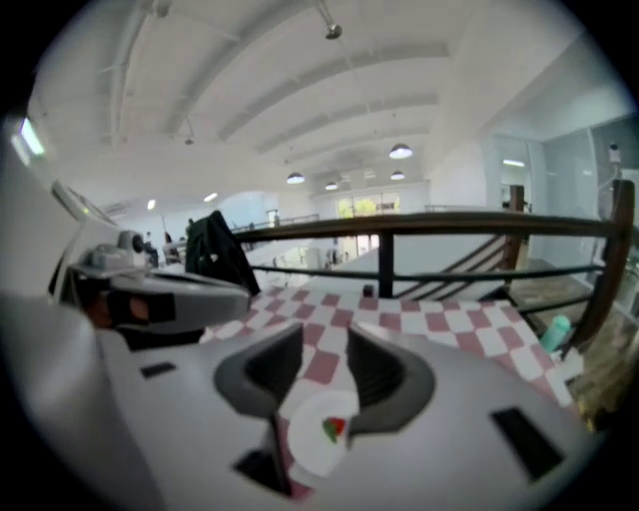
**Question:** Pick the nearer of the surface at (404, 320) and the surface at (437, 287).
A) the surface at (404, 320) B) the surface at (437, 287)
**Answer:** A

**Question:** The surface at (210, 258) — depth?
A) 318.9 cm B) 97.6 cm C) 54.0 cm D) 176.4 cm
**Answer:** C

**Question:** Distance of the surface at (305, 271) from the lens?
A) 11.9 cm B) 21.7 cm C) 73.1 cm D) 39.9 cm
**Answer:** C

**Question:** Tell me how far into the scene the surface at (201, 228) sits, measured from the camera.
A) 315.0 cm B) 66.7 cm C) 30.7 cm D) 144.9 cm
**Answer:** B

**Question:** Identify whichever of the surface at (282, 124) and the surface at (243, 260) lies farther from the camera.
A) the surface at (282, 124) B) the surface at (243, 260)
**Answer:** A

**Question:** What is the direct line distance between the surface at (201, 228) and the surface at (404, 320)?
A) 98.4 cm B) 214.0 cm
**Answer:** A

